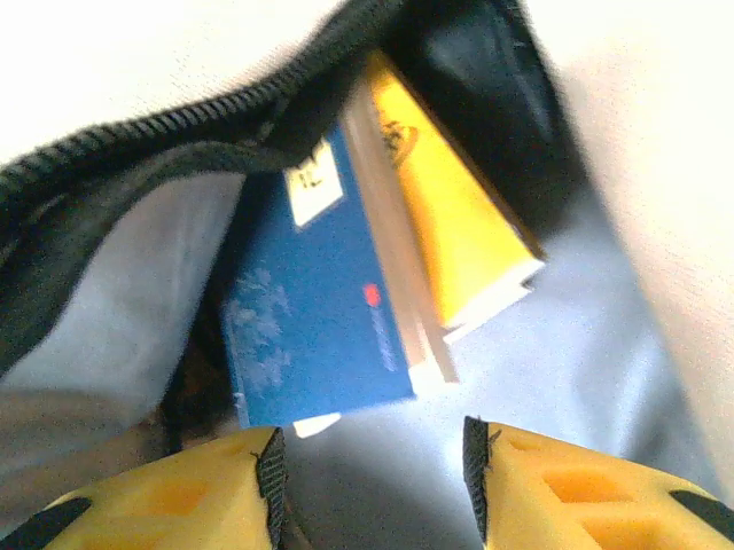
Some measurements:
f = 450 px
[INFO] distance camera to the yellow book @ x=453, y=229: 164 mm.
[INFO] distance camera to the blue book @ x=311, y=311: 191 mm.
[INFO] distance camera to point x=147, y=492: 67 mm.
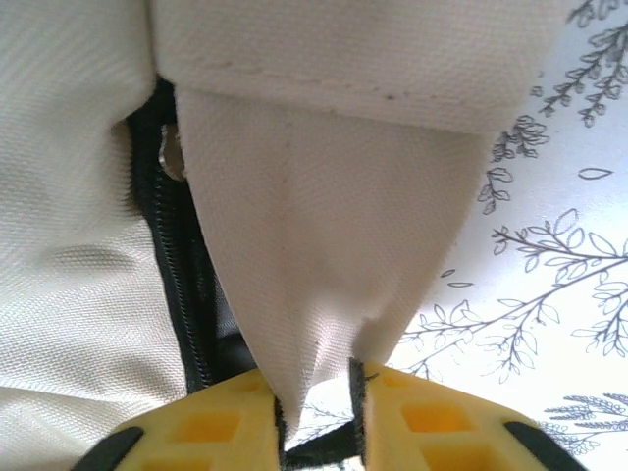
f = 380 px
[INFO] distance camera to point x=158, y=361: 103 mm.
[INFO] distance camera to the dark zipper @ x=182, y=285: 83 mm.
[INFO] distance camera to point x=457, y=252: 92 mm.
